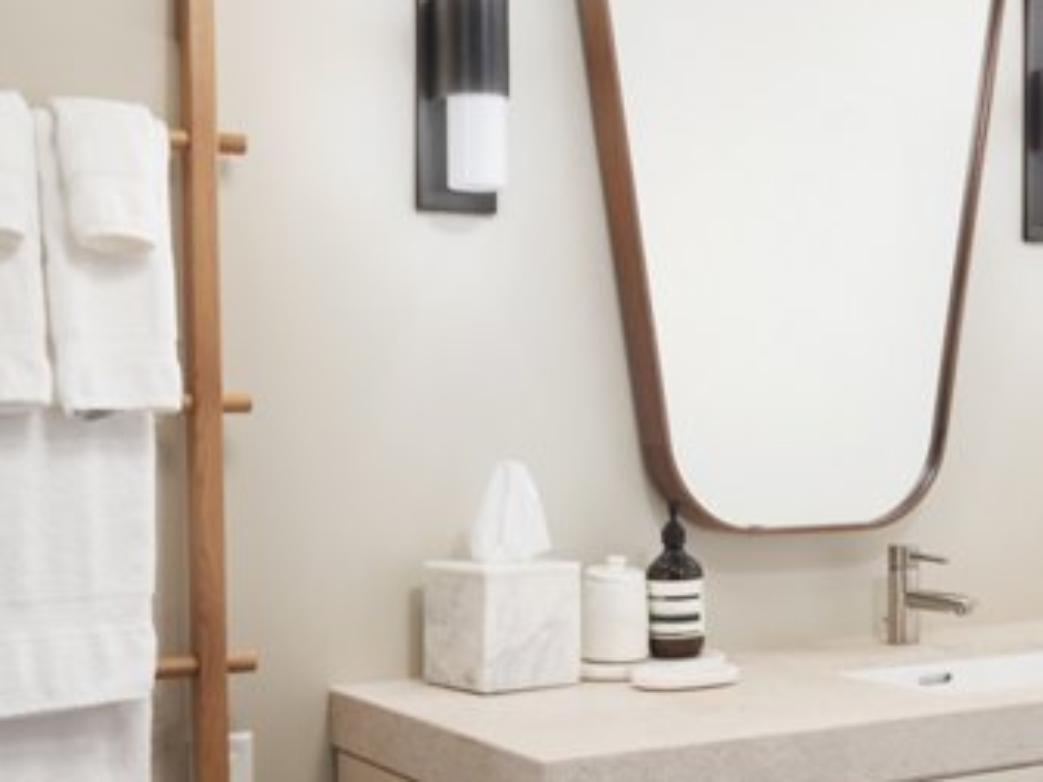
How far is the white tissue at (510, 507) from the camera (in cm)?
227.3
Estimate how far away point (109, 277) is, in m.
1.954
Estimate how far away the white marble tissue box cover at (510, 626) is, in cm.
221.3
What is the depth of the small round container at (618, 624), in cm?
233.2
